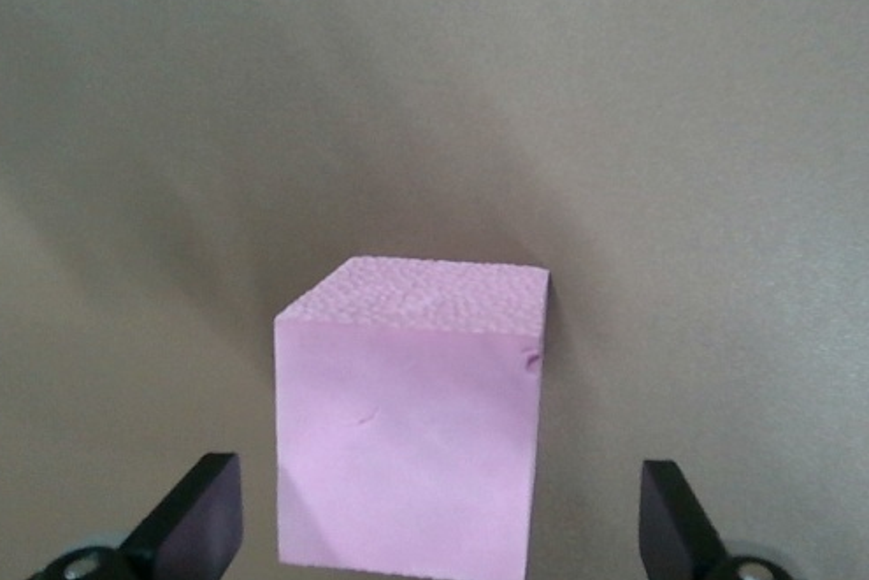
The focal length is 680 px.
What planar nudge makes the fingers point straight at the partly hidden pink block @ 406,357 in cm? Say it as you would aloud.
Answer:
Left one centimetre, then up four centimetres
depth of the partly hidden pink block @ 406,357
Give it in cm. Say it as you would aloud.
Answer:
Fifteen centimetres
